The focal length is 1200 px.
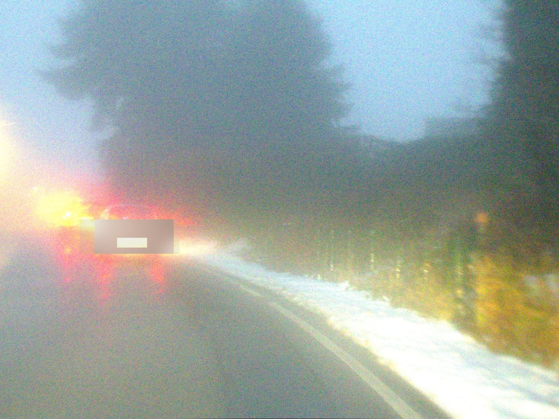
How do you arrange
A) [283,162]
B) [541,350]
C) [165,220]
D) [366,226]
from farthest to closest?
[283,162] > [165,220] > [366,226] > [541,350]

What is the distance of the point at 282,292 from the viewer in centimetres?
1895

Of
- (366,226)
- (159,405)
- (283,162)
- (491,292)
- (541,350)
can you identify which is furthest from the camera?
(283,162)

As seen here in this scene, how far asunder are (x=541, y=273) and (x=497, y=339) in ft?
4.35

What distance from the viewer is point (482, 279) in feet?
39.5

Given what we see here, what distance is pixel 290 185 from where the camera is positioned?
31943mm

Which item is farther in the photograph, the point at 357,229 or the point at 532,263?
the point at 357,229

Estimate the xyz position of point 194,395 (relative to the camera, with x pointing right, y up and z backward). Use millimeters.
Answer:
(-648, -1397, -9069)

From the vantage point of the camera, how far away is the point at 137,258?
93.8 ft

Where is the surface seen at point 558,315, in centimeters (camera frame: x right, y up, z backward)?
(242, -91, -1037)

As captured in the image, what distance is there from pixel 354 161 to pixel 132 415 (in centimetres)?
2472

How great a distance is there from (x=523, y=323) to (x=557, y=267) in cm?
99

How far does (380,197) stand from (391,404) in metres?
14.1

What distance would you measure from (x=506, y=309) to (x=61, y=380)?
427 centimetres

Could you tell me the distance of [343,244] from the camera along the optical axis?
21.3 meters

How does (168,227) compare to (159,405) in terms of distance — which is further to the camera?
(168,227)

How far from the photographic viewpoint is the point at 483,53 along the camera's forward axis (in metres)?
14.7

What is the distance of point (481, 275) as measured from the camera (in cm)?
1204

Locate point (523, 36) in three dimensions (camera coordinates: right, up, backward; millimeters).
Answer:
(2633, 1854, -12910)

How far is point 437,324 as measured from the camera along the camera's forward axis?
1327cm

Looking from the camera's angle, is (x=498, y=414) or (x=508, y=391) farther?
(x=508, y=391)

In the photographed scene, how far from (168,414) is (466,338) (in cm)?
487

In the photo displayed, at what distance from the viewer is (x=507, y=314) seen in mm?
11375
